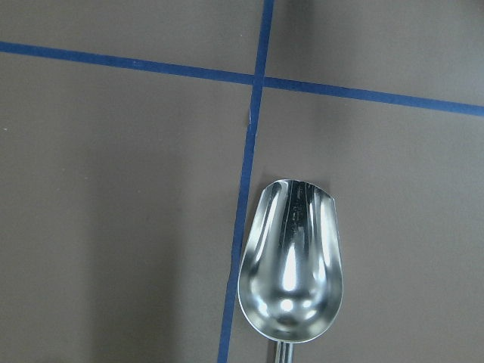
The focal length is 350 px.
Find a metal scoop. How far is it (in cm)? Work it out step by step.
Location: (291, 274)
Endpoints: (240, 271), (341, 271)
Apparent span = 341 - 240 = 101 px
Actual span ≈ 9.9 cm
Depth = focal length * actual span / apparent span = 350 * 9.9 / 101 = 34.3 cm
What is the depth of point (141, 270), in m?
0.355
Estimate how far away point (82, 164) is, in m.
0.347
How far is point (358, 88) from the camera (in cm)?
35.4
